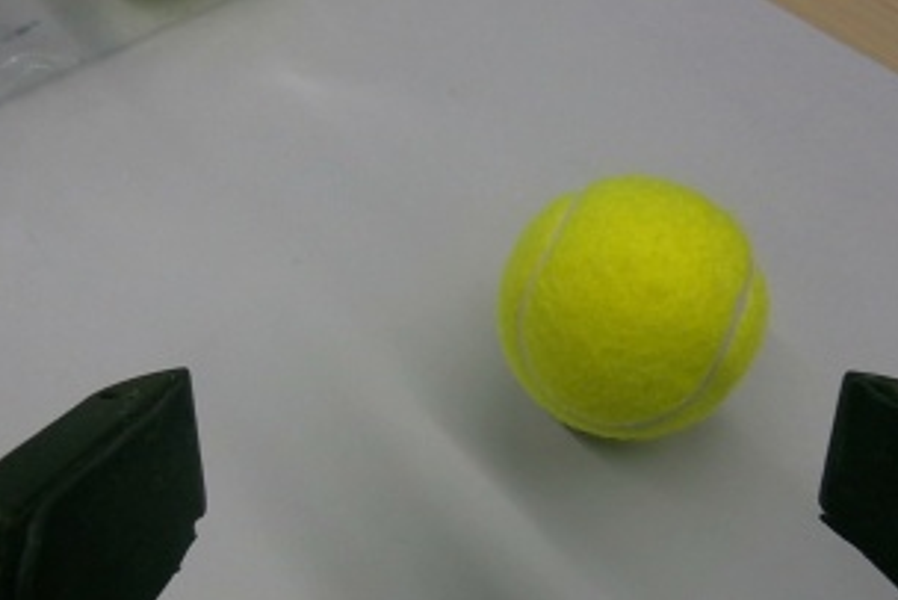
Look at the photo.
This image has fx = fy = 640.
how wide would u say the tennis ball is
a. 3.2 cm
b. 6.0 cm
b.
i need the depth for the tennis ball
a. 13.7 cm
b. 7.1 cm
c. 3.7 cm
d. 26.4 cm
a.
